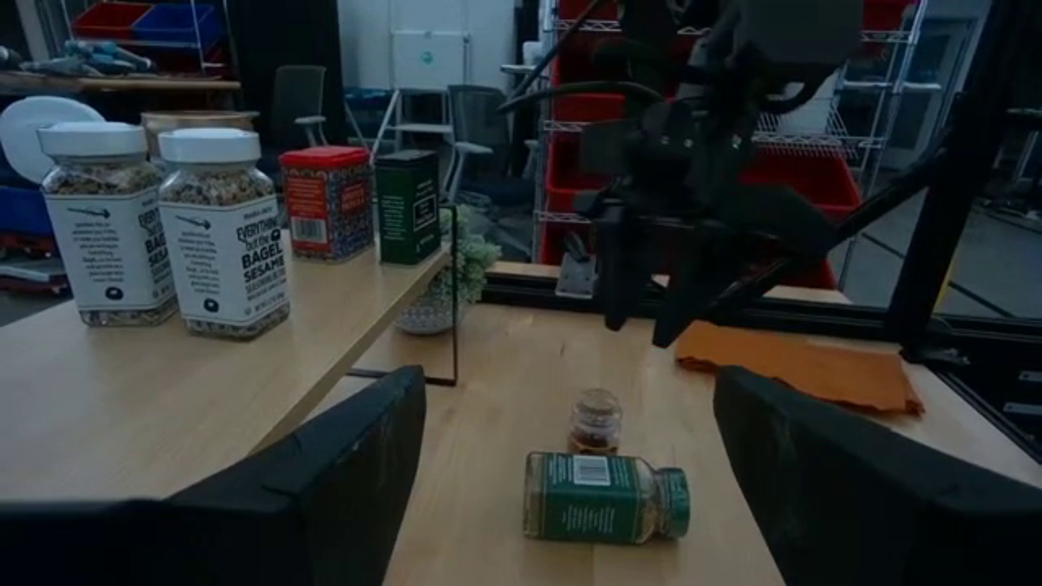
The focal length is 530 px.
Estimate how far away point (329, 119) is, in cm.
374.6
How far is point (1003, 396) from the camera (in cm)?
65.4
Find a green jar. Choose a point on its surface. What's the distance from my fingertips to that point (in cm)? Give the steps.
Where the fingertips would meet: at (573, 390), depth ≈ 11.0 cm
Green jar: at (606, 498), depth ≈ 33.3 cm
Ahead = object depth - fingertip depth = 33.3 - 11.0 = 22.3 cm
Right of the fingertips ≈ 4.2 cm
Down from the fingertips ≈ 10.8 cm
Total distance = √(ahead² + right² + down²) = √(22.3² + 4.2² + 10.8²) = 25.1 cm
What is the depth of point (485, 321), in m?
0.67
